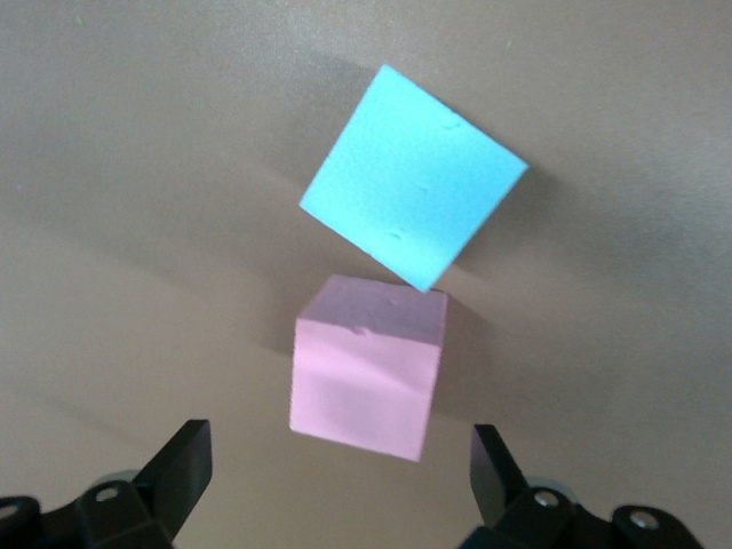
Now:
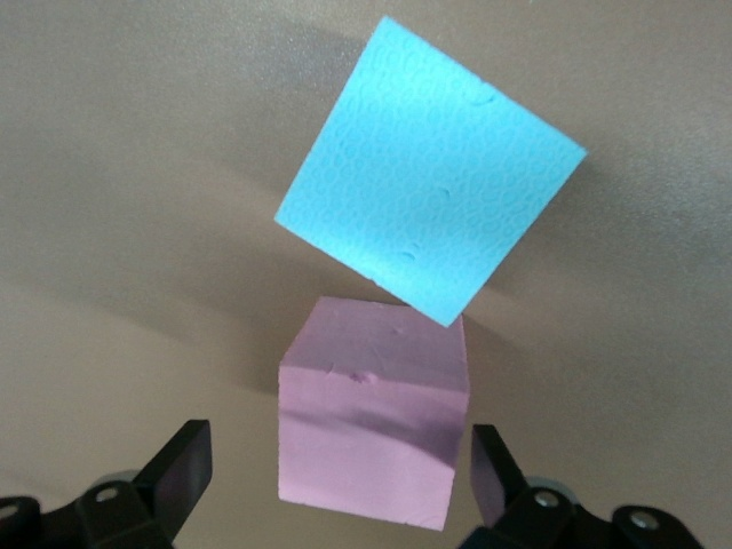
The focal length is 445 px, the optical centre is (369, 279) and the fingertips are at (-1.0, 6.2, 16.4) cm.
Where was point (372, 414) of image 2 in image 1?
[365, 361]
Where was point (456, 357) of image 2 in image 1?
[435, 323]
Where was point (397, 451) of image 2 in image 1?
[384, 392]
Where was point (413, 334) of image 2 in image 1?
[404, 305]
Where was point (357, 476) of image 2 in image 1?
[352, 411]
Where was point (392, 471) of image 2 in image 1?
[379, 409]
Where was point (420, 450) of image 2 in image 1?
[401, 391]
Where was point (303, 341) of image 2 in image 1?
[316, 303]
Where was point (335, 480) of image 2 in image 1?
[335, 415]
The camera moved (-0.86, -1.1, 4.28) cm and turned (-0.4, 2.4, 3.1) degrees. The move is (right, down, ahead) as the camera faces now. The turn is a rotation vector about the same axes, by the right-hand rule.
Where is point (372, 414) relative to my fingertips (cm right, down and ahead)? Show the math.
In image 1: (365, 361)
Lens distortion: small
Corrected for the turn = (365, 361) rotated by (0.4, -2.4, -3.1) degrees = (351, 358)
Parallax in y = 358 - 414 = -56 px
Pixels from centre = 358 - 279 = 79 px
Depth = (focal length × move down - pixels from centre × move ahead) / parallax = (445 × (-1.1) - 79 × 4.28) / (-56) = (-489.5 - 338.12) / (-56) = -827.62 / (-56) = 14.8 cm
Right of the camera = (x - centre x) × depth / focal length = (372 - 369) × 14.8 / 445 = 0.1 cm
Down from the camera = (y - centre y) × depth / focal length = (414 - 279) × 14.8 / 445 = 4.5 cm
Offset = (right, down, depth) - fingertips = (0.1, 4.5, 14.8) - (-1.0, 6.2, 16.4) = (1.1, -1.7, -1.6) cm
Between the fingers? no
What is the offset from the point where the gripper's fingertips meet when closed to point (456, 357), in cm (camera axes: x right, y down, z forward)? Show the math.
In image 1: (435, 323)
Lens distortion: small
Corrected for the turn = (435, 323) rotated by (0.4, -2.4, -3.1) degrees = (418, 317)
Parallax in y = 317 - 357 = -40 px
Pixels from centre = 317 - 279 = 38 px
Depth = (focal length × move down - pixels from centre × move ahead) / parallax = (445 × (-1.1) - 38 × 4.28) / (-40) = (-489.5 - 162.64) / (-40) = -652.14 / (-40) = 16.3 cm
Right of the camera = (x - centre x) × depth / focal length = (456 - 369) × 16.3 / 445 = 3.2 cm
Down from the camera = (y - centre y) × depth / focal length = (357 - 279) × 16.3 / 445 = 2.9 cm
Offset = (right, down, depth) - fingertips = (3.2, 2.9, 16.3) - (-1.0, 6.2, 16.4) = (4.2, -3.3, -0.1) cm
Between the fingers? no
